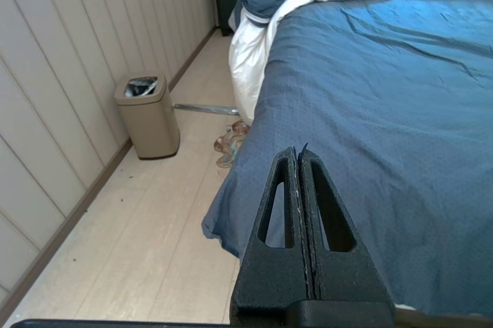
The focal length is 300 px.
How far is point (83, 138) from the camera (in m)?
1.116
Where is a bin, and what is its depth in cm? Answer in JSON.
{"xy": [148, 117], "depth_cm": 118.0}
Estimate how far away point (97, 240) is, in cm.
109.8
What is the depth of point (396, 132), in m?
0.444
